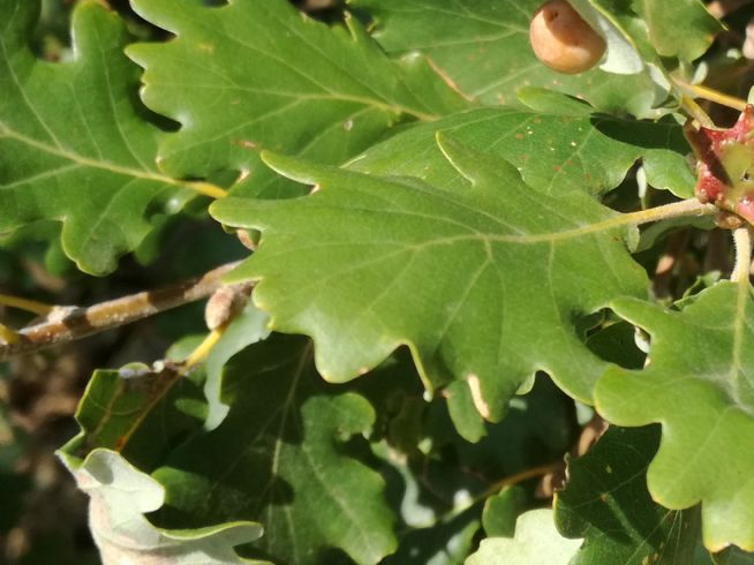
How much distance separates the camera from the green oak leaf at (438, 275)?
212 millimeters.
